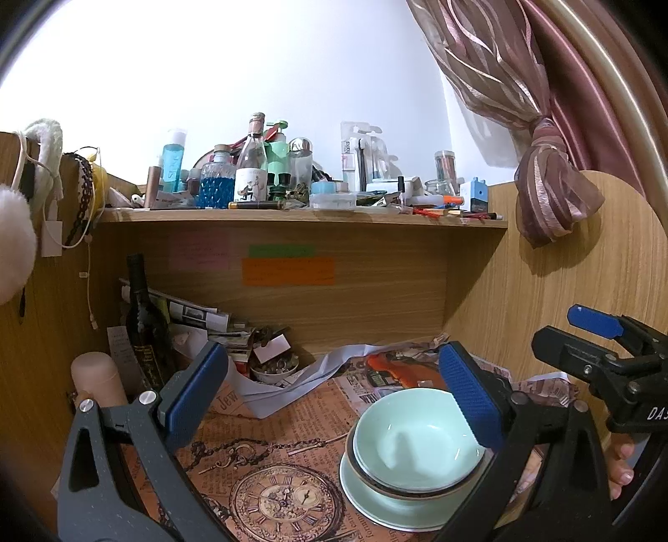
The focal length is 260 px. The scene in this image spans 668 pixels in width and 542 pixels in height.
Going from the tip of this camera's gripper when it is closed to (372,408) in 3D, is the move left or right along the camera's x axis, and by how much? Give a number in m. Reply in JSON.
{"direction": "right", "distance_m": 0.046}

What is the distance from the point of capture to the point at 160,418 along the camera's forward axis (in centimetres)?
5.5

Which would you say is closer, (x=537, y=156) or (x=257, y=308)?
(x=537, y=156)

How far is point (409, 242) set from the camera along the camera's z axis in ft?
2.065

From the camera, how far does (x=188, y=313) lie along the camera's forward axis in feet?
1.286

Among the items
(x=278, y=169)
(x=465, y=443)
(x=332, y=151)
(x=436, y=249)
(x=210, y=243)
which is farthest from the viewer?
(x=436, y=249)

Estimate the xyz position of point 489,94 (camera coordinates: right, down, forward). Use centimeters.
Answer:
(29.3, -32.7, 33.0)

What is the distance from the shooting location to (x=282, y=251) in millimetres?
557

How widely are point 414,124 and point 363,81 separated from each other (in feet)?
0.621

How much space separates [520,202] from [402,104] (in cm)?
47.1

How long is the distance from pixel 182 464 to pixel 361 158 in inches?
25.60

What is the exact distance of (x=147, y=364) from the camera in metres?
0.279

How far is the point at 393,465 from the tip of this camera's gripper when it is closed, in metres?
0.218

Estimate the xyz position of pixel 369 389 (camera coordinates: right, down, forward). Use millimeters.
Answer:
(75, 249, 484)

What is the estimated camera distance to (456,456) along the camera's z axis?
20.4 centimetres

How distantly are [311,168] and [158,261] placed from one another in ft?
1.295

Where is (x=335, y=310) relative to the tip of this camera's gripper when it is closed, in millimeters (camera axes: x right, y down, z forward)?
(6, 65, 469)

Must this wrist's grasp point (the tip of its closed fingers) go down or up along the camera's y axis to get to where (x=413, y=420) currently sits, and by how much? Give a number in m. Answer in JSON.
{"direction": "down", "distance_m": 0.158}

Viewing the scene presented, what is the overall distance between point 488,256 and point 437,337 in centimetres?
27.8

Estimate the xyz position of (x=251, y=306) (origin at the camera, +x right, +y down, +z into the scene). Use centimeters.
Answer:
(-18.2, 8.6, 55.0)

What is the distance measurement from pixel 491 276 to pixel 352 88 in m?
0.586

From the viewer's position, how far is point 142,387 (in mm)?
328

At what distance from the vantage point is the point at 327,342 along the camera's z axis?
0.601 metres

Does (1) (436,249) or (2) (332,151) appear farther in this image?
(1) (436,249)

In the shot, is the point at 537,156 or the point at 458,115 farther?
the point at 458,115

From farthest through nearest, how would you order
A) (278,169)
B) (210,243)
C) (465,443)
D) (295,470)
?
(210,243) → (278,169) → (295,470) → (465,443)

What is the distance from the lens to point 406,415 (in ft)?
0.899
